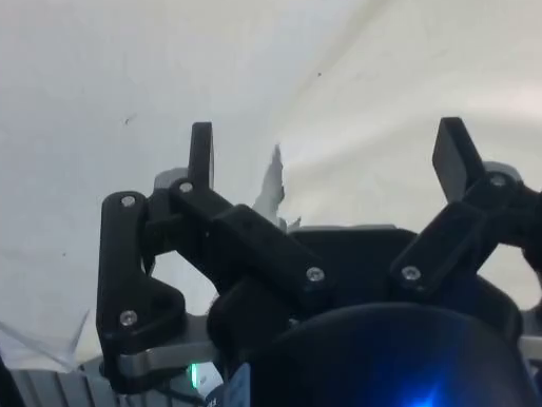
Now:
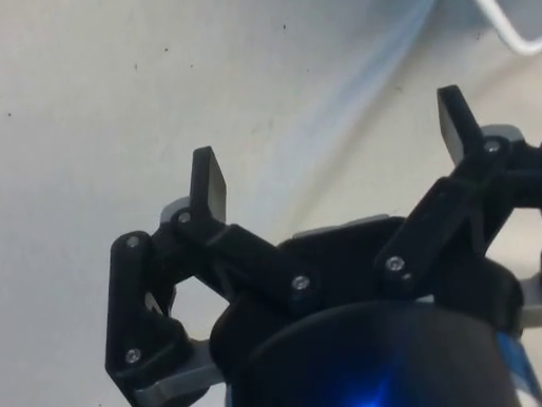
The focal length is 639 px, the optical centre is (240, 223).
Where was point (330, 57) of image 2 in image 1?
out of view
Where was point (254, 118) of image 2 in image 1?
out of view
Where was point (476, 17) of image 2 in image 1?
out of view
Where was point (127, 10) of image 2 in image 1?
out of view
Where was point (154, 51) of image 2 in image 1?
out of view
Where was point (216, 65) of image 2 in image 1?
out of view
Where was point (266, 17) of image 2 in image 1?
out of view
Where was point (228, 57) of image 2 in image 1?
out of view
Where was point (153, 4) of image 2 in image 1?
out of view
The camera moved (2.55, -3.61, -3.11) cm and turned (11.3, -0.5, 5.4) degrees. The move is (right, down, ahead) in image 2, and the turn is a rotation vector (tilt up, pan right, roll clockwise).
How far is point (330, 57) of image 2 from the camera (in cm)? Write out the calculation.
Match in image 1: out of view, so can't triangulate
Estimated depth ≈ 55.4 cm
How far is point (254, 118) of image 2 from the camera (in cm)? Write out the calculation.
Match in image 1: out of view, so can't triangulate
Estimated depth ≈ 57.8 cm
